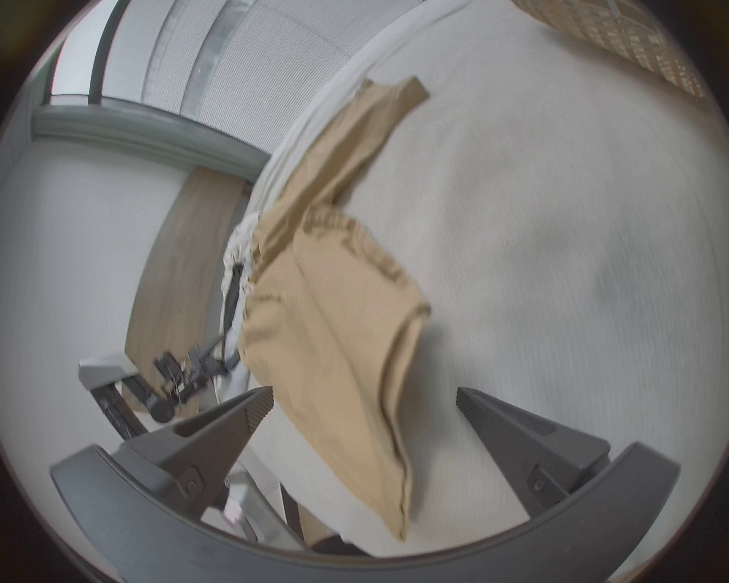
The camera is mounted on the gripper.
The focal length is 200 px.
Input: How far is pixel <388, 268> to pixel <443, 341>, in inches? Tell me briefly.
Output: Roughly 2.5 in.
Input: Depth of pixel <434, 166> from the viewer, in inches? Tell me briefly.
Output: Roughly 5.0 in.
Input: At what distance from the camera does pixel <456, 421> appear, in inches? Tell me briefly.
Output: 3.4 in, roughly.
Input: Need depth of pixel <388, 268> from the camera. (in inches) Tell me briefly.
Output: The depth is 5.5 in.
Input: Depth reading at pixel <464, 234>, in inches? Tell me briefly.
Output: 4.1 in, roughly.
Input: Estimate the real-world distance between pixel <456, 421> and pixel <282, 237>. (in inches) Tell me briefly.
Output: Roughly 12.2 in.
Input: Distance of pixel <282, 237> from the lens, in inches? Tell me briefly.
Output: That's 11.4 in.
